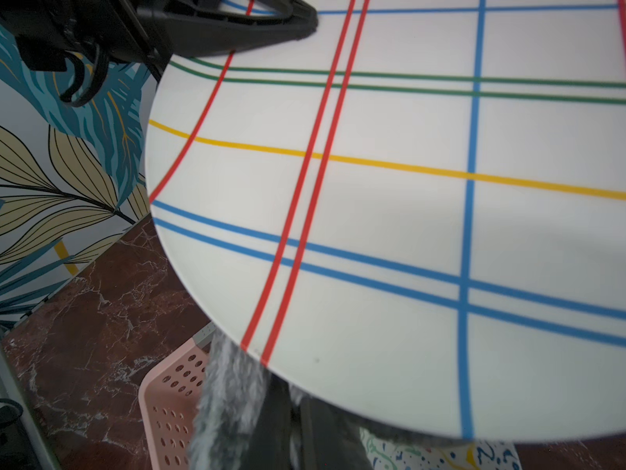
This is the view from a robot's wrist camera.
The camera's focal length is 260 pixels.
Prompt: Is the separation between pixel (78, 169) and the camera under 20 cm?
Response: no

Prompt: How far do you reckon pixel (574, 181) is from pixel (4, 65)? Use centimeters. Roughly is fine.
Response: 66 cm

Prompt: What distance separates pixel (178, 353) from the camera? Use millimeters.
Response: 270 mm

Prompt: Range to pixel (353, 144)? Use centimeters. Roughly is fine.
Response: 12 cm

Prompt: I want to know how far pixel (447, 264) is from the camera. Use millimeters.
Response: 91 mm

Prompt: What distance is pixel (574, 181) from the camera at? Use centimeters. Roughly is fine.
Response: 10 cm

